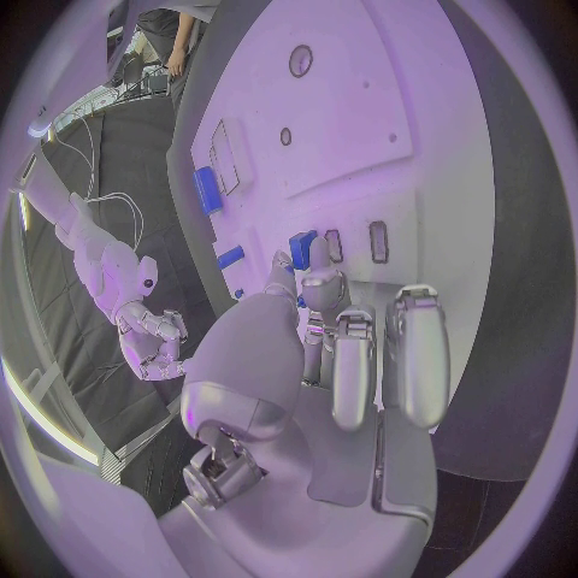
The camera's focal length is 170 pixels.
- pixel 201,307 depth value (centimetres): 109.2
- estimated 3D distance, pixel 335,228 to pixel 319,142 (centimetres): 5.3
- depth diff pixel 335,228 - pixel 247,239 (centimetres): -8.7
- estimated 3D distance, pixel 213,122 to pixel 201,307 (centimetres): 111.1
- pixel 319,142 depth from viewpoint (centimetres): 9.7
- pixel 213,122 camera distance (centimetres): 17.2
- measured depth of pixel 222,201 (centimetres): 23.4
